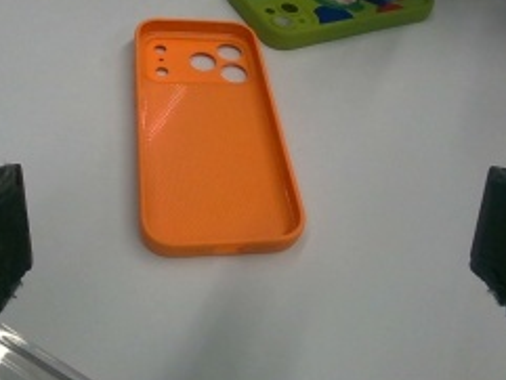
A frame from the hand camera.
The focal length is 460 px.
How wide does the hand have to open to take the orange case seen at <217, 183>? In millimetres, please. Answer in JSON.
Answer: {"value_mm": 76}
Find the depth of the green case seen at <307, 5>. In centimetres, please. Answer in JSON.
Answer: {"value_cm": 32.2}
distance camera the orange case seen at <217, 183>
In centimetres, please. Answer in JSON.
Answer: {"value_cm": 22.4}
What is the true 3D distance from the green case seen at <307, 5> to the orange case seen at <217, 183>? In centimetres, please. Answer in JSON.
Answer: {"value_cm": 16.8}
